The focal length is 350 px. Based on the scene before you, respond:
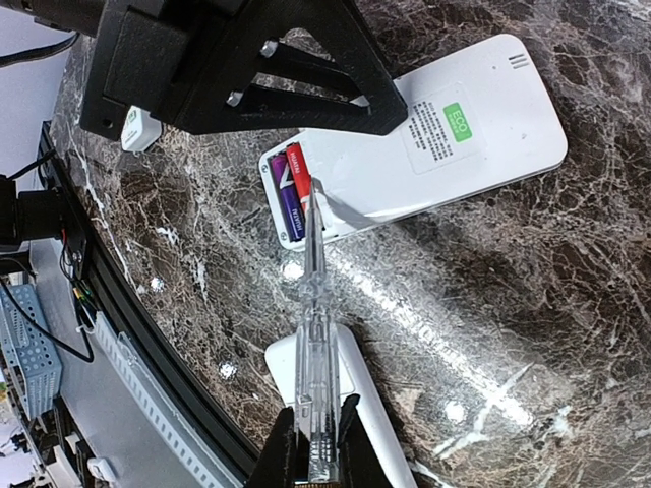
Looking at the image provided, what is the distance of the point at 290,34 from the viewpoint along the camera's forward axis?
0.171 m

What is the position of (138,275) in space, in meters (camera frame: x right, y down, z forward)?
(-0.156, 0.027, 0.279)

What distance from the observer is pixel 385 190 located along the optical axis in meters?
0.138

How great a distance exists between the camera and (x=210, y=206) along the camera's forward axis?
0.218 m

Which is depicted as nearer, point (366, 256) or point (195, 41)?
point (195, 41)

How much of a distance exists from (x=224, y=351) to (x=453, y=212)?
0.174 metres

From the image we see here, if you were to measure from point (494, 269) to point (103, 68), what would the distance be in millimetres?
151

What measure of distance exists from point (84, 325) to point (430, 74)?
0.454 m

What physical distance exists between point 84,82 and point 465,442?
500 millimetres

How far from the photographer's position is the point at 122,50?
0.061 m

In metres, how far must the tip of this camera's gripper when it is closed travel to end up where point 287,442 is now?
0.025

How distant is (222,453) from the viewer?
251 millimetres

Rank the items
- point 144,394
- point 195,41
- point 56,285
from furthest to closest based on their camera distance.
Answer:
point 56,285 → point 144,394 → point 195,41

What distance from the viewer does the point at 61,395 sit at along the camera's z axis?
0.550 m

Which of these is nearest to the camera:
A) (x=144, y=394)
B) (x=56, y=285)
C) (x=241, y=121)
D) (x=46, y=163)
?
(x=241, y=121)

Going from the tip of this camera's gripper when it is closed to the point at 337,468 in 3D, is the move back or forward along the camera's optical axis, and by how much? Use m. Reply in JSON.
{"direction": "back", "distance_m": 0.030}

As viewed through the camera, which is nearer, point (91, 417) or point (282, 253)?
point (282, 253)

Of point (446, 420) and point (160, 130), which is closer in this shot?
point (446, 420)

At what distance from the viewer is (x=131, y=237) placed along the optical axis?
0.917 feet

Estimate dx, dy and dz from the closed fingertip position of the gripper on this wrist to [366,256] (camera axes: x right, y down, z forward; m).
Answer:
(0.024, -0.046, 0.070)

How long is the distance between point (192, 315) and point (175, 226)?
0.067 m

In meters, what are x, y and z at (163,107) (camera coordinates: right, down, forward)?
(-0.047, -0.043, 0.096)

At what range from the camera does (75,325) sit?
40.2 cm

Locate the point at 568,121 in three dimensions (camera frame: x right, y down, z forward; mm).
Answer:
(101, -49, 108)

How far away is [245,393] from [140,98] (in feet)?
0.669

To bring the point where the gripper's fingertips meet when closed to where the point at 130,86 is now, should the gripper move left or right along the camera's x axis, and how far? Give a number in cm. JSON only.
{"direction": "left", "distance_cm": 4.5}

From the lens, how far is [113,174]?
0.955 ft
